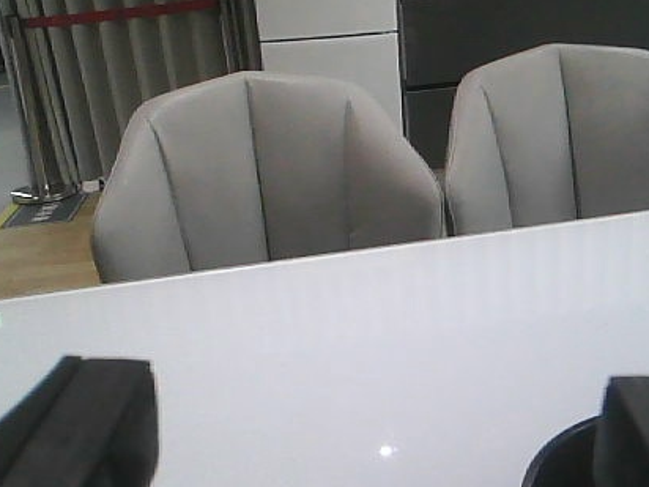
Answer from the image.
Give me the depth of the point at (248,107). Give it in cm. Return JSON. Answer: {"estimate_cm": 117.2}
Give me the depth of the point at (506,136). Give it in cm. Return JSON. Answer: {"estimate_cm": 117.7}
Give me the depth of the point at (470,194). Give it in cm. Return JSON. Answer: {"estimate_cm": 110.7}
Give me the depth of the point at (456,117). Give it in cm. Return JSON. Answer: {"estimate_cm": 117.1}
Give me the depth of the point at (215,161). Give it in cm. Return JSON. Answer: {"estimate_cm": 114.5}
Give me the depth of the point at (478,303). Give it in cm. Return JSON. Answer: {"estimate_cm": 75.3}
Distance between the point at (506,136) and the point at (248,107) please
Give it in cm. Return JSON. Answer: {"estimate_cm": 39.7}
